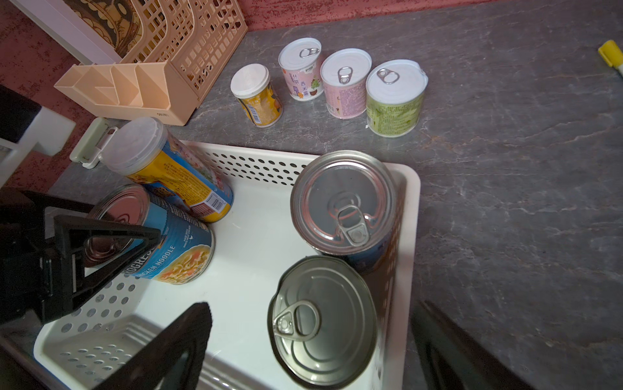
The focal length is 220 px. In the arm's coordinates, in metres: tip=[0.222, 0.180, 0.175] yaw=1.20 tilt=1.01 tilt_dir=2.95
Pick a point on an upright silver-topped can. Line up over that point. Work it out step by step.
Upright silver-topped can: pixel (323, 321)
Spot straight below the gripper: (332, 319)
Offset right in the image ≈ -0.006 m
Offset up in the image ≈ -0.001 m
Image right, in the arm's axes = (cos(yaw), sin(yaw)) = (cos(1.20), sin(1.20)) = (0.362, 0.932)
Image up, in the arm's axes = (-sin(yaw), cos(yaw)) = (-0.932, 0.362)
Move = offset right × image right + offset up × image up = -0.006 × (0.362, 0.932) + (-0.001) × (-0.932, 0.362) = (-0.001, -0.006) m
Goal = tip + move = (0.222, 0.180) + (-0.001, -0.006) = (0.221, 0.174) m
Distance to move = √((-0.001)² + (-0.006)²) = 0.006 m
Lined up already (within 0.02 m)? 0.006 < 0.02, so yes
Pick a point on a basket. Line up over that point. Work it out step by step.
Basket: pixel (412, 203)
Spot straight below the gripper: (332, 319)
Offset right in the image ≈ 0.070 m
Offset up in the image ≈ 0.082 m
Image right, in the arm's axes = (cos(yaw), sin(yaw)) = (cos(1.20), sin(1.20)) = (0.362, 0.932)
Image up, in the arm's axes = (-sin(yaw), cos(yaw)) = (-0.932, 0.362)
Move = offset right × image right + offset up × image up = 0.070 × (0.362, 0.932) + 0.082 × (-0.932, 0.362) = (-0.051, 0.095) m
Goal = tip + move = (0.222, 0.180) + (-0.051, 0.095) = (0.171, 0.275) m
Distance to move = √((-0.051)² + 0.095²) = 0.108 m
Lined up already (within 0.02 m)? 0.108 ≥ 0.02, so no
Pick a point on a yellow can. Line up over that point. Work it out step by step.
Yellow can: pixel (175, 172)
Spot straight below the gripper: (332, 319)
Offset right in the image ≈ -0.170 m
Offset up in the image ≈ 0.134 m
Image right, in the arm's axes = (cos(yaw), sin(yaw)) = (cos(1.20), sin(1.20)) = (0.362, 0.932)
Image up, in the arm's axes = (-sin(yaw), cos(yaw)) = (-0.932, 0.362)
Move = offset right × image right + offset up × image up = -0.170 × (0.362, 0.932) + 0.134 × (-0.932, 0.362) = (-0.186, -0.110) m
Goal = tip + move = (0.222, 0.180) + (-0.186, -0.110) = (0.036, 0.070) m
Distance to move = √((-0.186)² + (-0.110)²) = 0.216 m
Lined up already (within 0.02 m)? 0.216 ≥ 0.02, so no
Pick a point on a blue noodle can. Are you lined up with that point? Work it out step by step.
Blue noodle can: pixel (175, 246)
Spot straight below the gripper: (332, 319)
Offset right in the image ≈ -0.179 m
Offset up in the image ≈ 0.067 m
Image right, in the arm's axes = (cos(yaw), sin(yaw)) = (cos(1.20), sin(1.20)) = (0.362, 0.932)
Image up, in the arm's axes = (-sin(yaw), cos(yaw)) = (-0.932, 0.362)
Move = offset right × image right + offset up × image up = -0.179 × (0.362, 0.932) + 0.067 × (-0.932, 0.362) = (-0.127, -0.143) m
Goal = tip + move = (0.222, 0.180) + (-0.127, -0.143) = (0.095, 0.037) m
Distance to move = √((-0.127)² + (-0.143)²) = 0.191 m
Lined up (within 0.02 m)? 0.191 ≥ 0.02, so no
